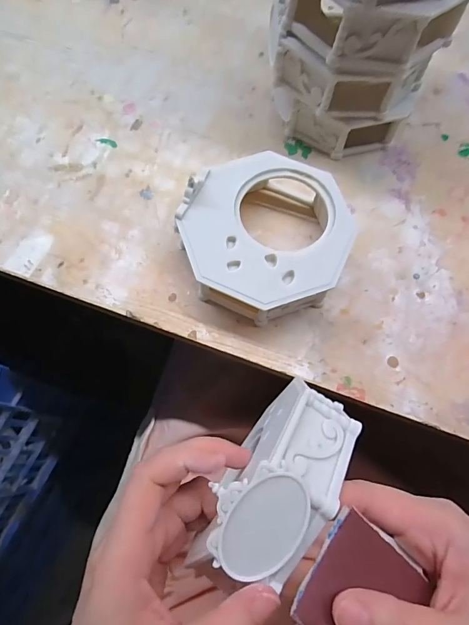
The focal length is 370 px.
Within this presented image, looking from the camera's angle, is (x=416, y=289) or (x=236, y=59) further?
(x=236, y=59)

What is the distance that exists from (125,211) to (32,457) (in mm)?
429

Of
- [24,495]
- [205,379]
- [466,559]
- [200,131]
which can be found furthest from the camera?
[24,495]

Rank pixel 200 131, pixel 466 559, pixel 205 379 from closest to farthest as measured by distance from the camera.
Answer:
1. pixel 466 559
2. pixel 200 131
3. pixel 205 379

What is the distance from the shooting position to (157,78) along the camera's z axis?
343 mm

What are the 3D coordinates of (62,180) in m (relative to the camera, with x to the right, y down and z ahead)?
(-0.141, -0.109, 0.303)

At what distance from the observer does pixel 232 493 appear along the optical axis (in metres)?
0.163

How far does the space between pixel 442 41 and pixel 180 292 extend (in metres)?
0.249

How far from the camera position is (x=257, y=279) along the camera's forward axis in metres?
0.238

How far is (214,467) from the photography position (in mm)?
179

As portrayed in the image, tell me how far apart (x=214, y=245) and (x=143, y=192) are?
9.9cm

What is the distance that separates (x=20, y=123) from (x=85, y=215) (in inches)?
4.62

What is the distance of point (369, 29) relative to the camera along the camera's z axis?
0.225 meters

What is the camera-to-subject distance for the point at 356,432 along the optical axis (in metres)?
0.190

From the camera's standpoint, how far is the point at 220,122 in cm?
33.0

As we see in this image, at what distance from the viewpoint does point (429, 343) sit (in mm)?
263

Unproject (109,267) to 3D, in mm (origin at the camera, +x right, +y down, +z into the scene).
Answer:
(-94, -34, 278)

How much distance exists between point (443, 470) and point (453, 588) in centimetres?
26.4

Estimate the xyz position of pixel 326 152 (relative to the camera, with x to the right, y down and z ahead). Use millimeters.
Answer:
(78, -136, 313)

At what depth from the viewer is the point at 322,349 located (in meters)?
0.259

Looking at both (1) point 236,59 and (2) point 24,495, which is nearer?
(1) point 236,59

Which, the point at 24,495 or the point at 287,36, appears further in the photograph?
the point at 24,495

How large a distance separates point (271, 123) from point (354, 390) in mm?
239
